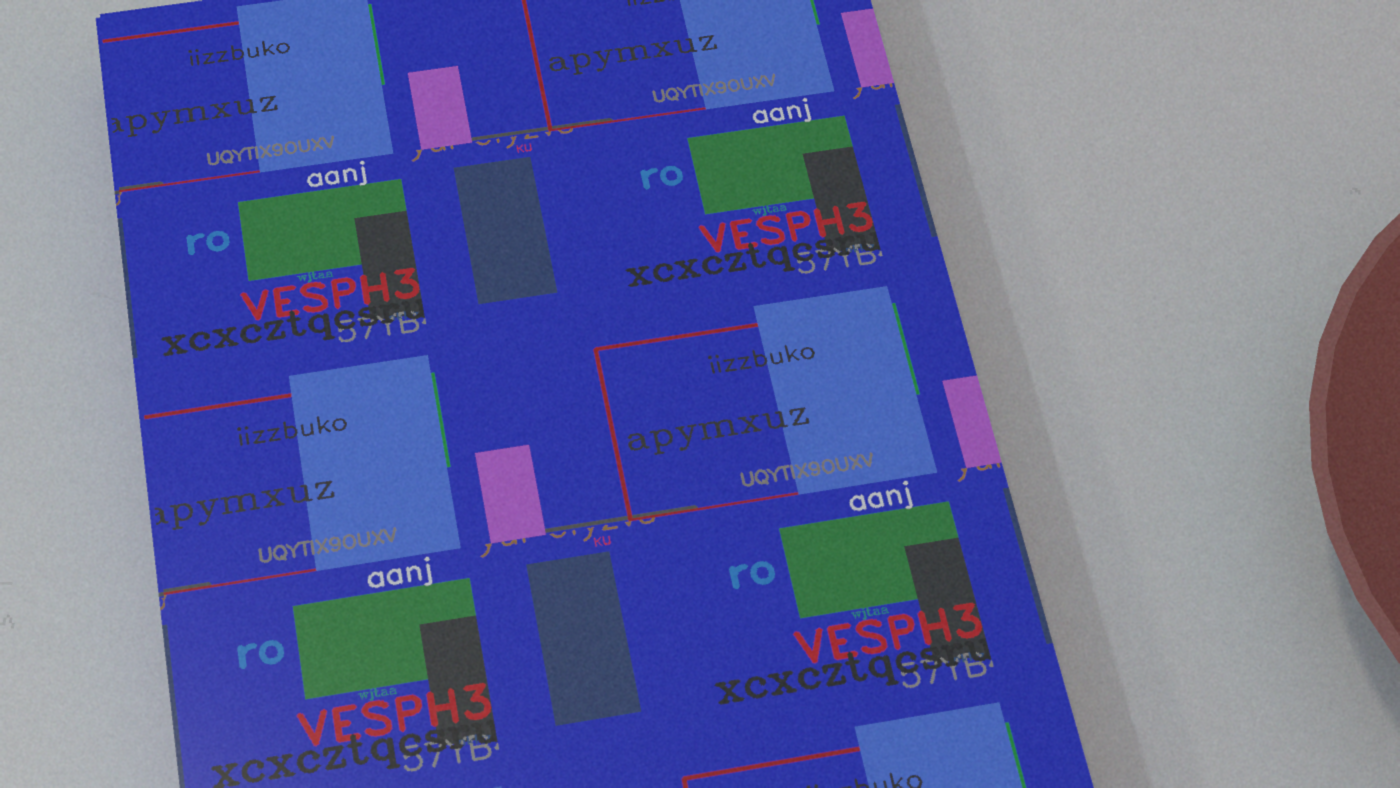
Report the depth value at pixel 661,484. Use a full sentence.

The distance between the lens and pixel 661,484 is 51.4 cm.

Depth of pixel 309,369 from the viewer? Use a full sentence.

From the lens, pixel 309,369 is about 52.4 cm away.

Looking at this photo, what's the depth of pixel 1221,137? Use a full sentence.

The range from the camera to pixel 1221,137 is 57.7 cm.

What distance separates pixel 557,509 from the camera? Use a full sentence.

Relative to the camera, pixel 557,509 sits at a depth of 51.1 cm.

